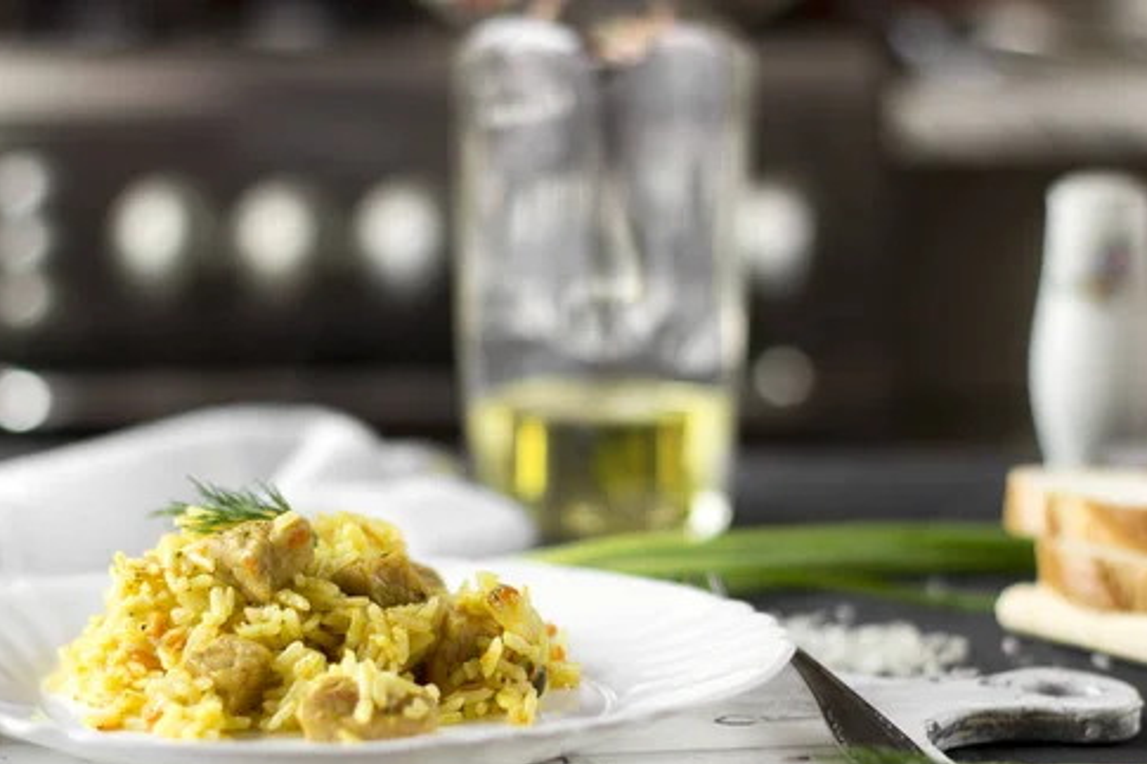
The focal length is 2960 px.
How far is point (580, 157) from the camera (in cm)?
113.0
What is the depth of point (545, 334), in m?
1.123
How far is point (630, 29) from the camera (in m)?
1.116
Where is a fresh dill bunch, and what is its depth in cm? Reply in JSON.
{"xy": [225, 507], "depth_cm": 79.3}
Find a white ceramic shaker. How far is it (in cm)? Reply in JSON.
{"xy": [1098, 320], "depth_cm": 114.0}
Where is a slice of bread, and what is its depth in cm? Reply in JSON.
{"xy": [1117, 507], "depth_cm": 89.4}
